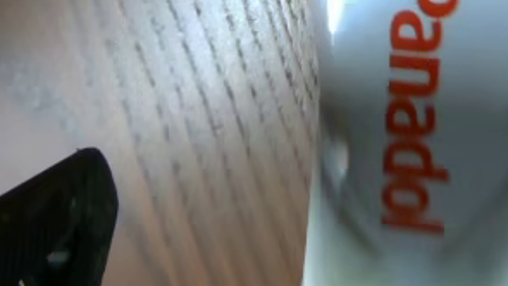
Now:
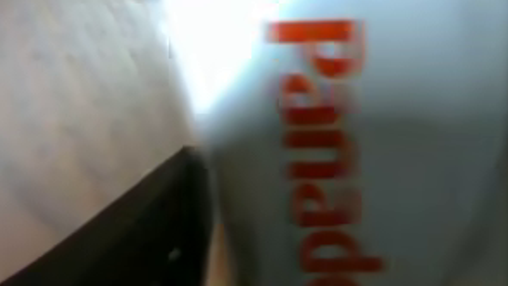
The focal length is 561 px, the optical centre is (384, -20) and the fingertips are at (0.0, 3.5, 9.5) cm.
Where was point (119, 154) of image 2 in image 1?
[210, 130]
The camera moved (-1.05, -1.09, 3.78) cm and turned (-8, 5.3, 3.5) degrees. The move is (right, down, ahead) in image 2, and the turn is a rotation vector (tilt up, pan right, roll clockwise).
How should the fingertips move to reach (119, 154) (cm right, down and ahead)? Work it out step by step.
In image 1: (210, 130)
Lens distortion: small
Corrected for the turn = (210, 130) rotated by (8, -5.3, -3.5) degrees = (164, 64)
Disparity in y = 64 - 154 = -90 px
Pixels from centre = 64 - (-20) = 84 px
Depth = (focal length * move down - pixels from centre * move ahead) / disparity = (561 * (-1.09) - 84 * 3.78) / (-90) = (-611.49 - 317.52) / (-90) = -929.01 / (-90) = 10.3 cm
Right of the camera = (x - centre x) * depth / focal length = (119 - 384) * 10.3 / 561 = -4.9 cm
Down from the camera = (y - centre y) * depth / focal length = (154 - (-20)) * 10.3 / 561 = 3.2 cm
Offset = (right, down, depth) - fingertips = (-4.9, 3.2, 10.3) - (0.0, 3.5, 9.5) = (-4.9, -0.3, 0.8) cm
Would the fingertips close on that exact spot? maybe
